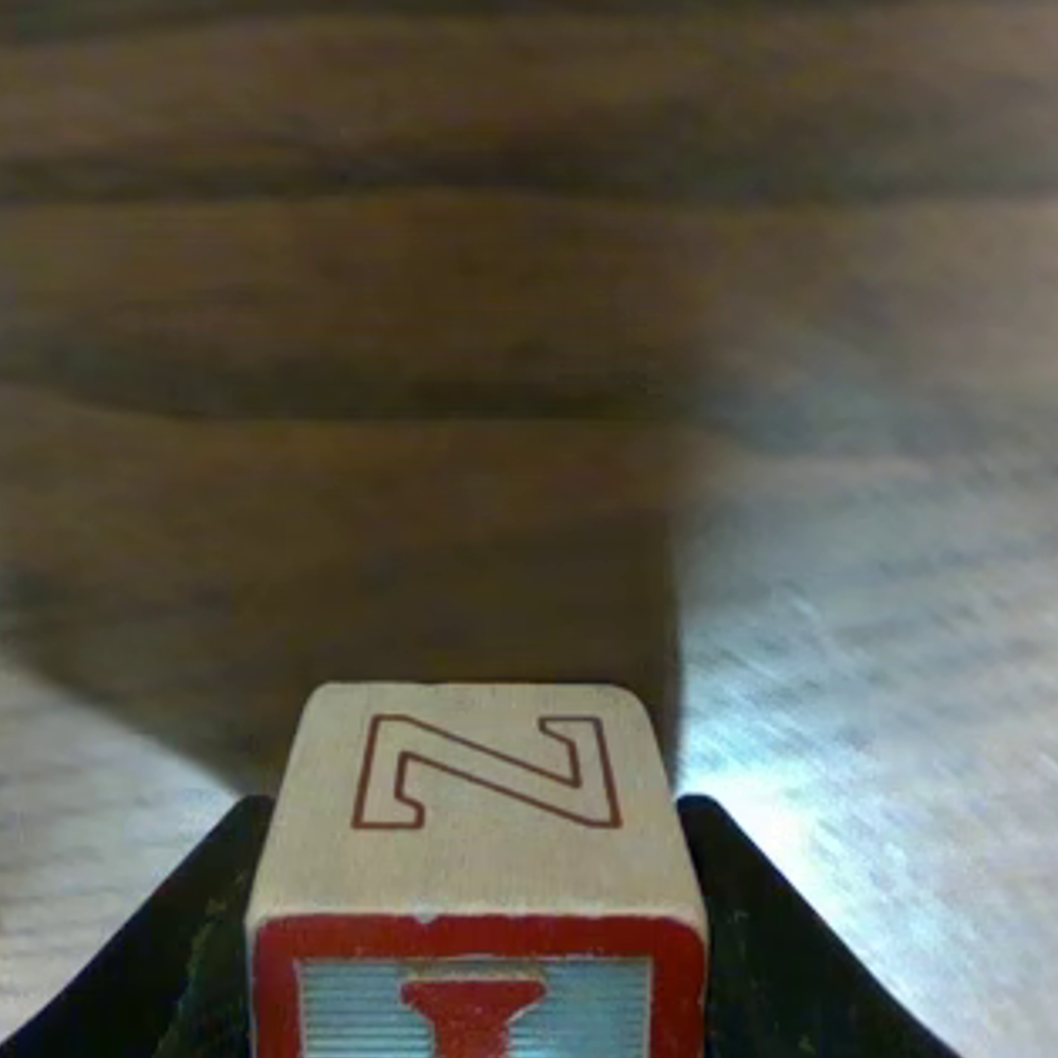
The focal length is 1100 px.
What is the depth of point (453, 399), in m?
0.086
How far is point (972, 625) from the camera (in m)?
0.095
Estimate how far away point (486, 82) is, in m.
0.077
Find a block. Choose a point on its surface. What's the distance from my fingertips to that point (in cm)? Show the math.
Where the fingertips would meet: at (446, 866), depth ~ 9.5 cm
Block: at (473, 911), depth ~ 6.9 cm
Forward = object depth - fingertip depth = 6.9 - 9.5 = -2.6 cm
Right of the fingertips ~ 0.2 cm
Down from the fingertips ~ -0.7 cm
Total distance = sqrt(forward**2 + right**2 + down**2) = sqrt((-2.6)**2 + 0.2**2 + (-0.7)**2) = 2.7 cm
